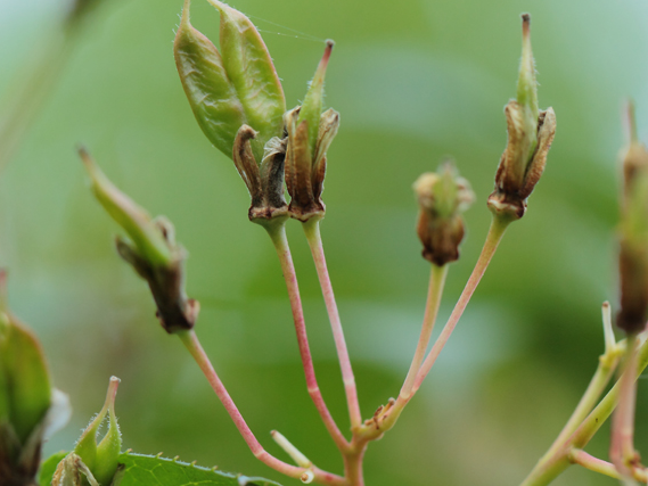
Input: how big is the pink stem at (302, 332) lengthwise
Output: Somewhere around 0.016 metres.
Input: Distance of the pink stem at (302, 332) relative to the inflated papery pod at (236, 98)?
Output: About 0.016 metres, straight-line.
